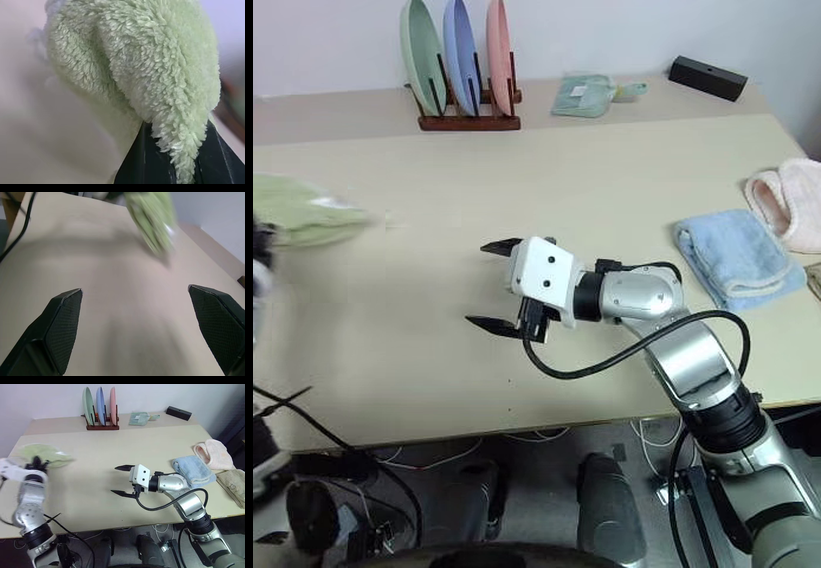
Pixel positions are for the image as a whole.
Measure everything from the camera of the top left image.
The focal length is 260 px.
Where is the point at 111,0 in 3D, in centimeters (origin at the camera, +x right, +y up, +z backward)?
(-0.3, 2.9, -8.4)

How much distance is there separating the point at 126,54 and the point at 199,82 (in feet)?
0.08

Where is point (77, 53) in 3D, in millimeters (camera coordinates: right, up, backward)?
(-15, 13, -94)

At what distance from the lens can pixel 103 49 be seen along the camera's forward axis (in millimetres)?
92

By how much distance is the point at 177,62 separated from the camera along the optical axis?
0.07 meters

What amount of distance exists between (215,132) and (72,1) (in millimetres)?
65

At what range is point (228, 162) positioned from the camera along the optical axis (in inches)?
2.45

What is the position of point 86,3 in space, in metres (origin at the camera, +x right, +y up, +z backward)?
(-0.012, 0.030, -0.090)

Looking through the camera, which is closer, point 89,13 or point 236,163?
point 236,163

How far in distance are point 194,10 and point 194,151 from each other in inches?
2.00

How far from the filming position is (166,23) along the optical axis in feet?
0.25

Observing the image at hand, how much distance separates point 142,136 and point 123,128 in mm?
35

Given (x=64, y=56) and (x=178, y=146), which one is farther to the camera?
(x=64, y=56)

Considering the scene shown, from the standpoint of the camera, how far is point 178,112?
0.07 m

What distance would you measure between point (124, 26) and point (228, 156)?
0.156 feet

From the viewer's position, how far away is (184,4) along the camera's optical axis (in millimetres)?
86

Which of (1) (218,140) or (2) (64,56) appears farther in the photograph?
(2) (64,56)

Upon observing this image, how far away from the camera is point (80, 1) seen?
91 millimetres

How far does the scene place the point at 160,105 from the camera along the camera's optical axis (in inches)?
2.75

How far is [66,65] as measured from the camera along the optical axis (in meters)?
0.10
